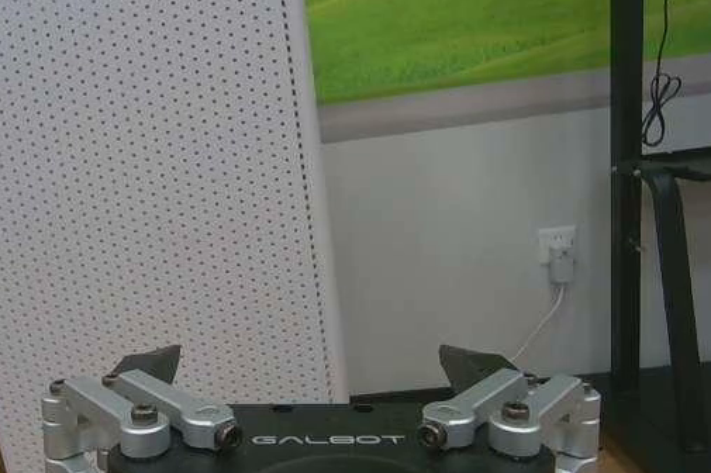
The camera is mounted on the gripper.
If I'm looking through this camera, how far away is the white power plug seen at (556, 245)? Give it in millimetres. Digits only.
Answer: 1251
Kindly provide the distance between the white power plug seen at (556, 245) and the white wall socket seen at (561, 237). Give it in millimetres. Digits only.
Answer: 22
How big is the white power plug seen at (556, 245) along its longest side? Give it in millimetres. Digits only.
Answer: 128
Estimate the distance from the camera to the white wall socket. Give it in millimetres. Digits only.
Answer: 1253
